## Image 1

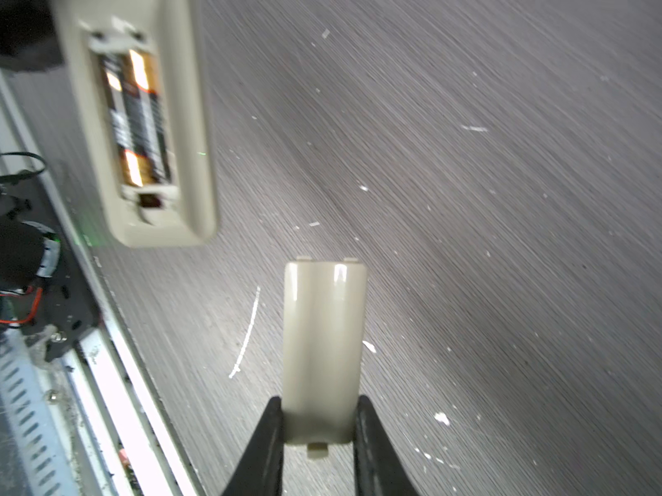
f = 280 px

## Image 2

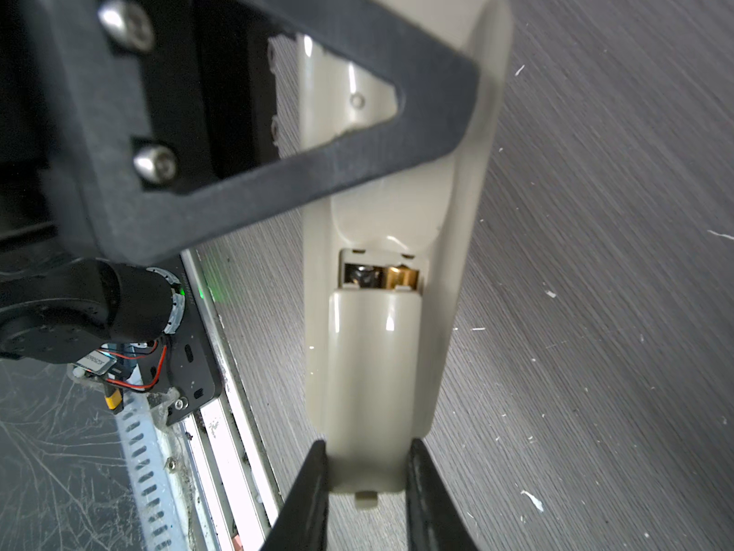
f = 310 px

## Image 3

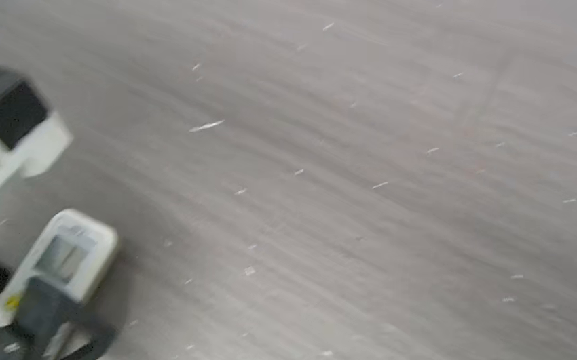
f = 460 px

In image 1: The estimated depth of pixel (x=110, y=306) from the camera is 26.7 cm.
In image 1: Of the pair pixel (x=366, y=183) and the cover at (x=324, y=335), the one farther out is pixel (x=366, y=183).
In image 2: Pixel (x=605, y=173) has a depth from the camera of 23.4 cm.
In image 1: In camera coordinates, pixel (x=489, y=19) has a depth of 29.6 cm.
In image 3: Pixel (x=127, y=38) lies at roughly 41.0 cm from the camera.
